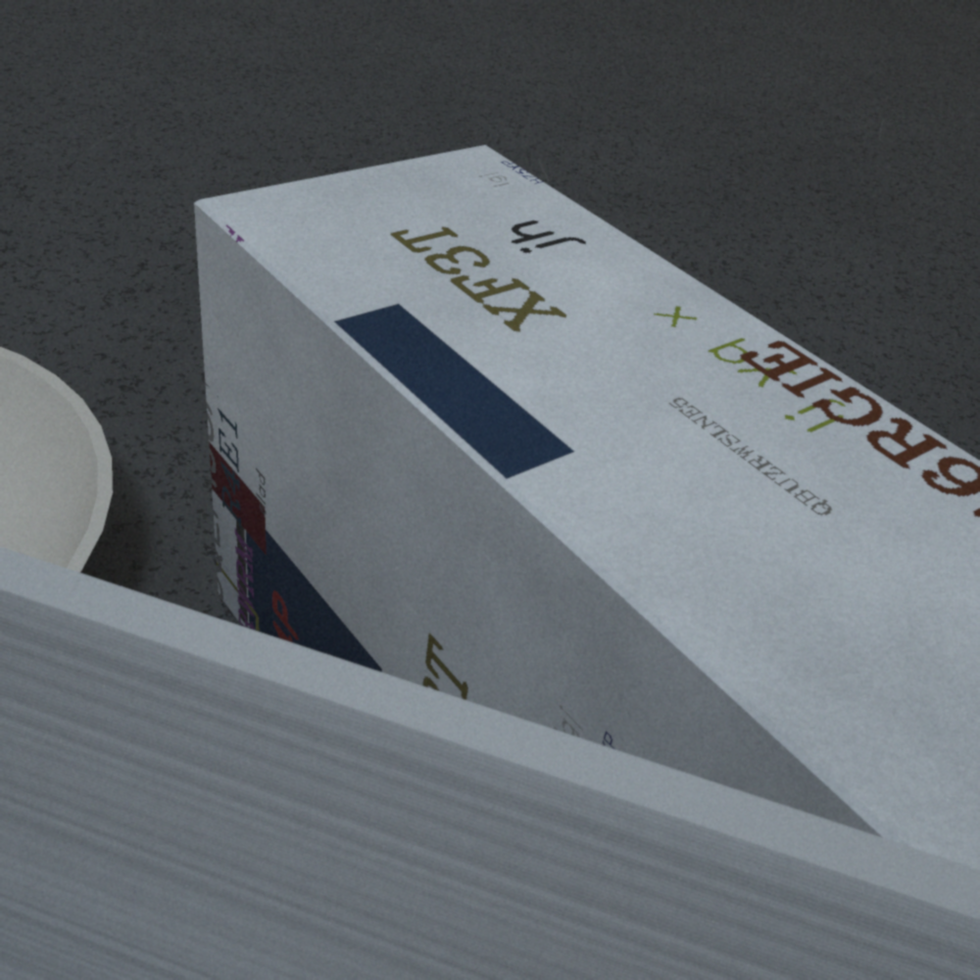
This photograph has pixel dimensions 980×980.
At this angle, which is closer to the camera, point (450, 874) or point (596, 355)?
point (450, 874)

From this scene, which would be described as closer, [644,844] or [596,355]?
[644,844]

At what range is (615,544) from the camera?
137 millimetres

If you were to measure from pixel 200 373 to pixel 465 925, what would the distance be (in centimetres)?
25.2

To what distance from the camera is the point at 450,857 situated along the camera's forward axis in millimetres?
100

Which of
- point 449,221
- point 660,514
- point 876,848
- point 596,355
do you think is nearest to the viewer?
point 876,848

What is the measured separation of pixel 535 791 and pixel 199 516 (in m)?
0.208

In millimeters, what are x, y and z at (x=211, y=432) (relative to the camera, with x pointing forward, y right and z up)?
(229, -59, 12)

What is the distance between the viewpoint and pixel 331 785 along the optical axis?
99mm

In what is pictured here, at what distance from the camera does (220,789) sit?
4.15 inches

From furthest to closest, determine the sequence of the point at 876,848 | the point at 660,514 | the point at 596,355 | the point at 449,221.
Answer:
1. the point at 449,221
2. the point at 596,355
3. the point at 660,514
4. the point at 876,848

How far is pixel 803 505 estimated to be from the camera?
148 millimetres

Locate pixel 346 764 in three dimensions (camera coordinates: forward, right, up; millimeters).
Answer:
(96, -13, -24)

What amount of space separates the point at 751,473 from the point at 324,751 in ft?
0.262

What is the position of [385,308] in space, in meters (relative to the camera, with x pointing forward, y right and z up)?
(0.175, -0.017, 0.029)

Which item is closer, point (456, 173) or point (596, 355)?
point (596, 355)

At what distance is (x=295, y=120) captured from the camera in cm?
48.7

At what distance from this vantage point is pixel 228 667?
3.67 inches

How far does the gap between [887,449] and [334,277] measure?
92mm

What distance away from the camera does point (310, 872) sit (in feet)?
0.360

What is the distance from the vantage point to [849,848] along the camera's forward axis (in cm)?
8.6

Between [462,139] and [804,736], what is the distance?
1.380ft

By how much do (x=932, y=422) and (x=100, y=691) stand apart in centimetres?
31.6
